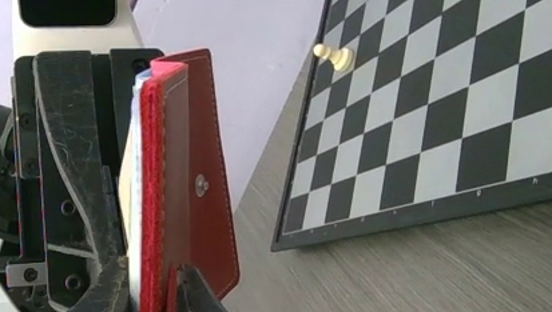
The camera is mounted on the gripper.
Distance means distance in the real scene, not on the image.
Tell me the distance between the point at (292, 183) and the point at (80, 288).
About 14.2 inches.

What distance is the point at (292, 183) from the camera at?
About 22.3 inches.

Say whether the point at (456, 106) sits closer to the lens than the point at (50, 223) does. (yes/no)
No.

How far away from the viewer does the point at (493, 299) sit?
About 13.1 inches.

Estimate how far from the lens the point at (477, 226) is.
About 14.4 inches.

